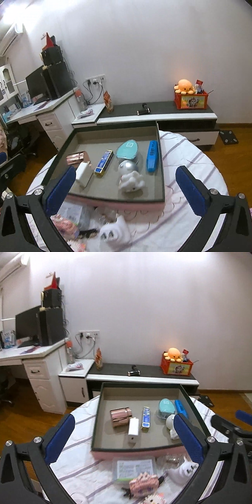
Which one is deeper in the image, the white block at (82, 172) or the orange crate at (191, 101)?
The orange crate.
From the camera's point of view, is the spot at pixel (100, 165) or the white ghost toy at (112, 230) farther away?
The spot at pixel (100, 165).
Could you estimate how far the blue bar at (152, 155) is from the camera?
289 mm.
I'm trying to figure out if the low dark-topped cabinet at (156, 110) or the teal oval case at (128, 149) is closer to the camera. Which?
The teal oval case.
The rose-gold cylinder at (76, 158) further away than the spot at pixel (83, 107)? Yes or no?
No.
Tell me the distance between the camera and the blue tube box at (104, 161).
302 mm.
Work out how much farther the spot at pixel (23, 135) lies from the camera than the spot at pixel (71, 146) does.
988 mm.
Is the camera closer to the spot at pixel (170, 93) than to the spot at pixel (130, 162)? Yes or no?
No.
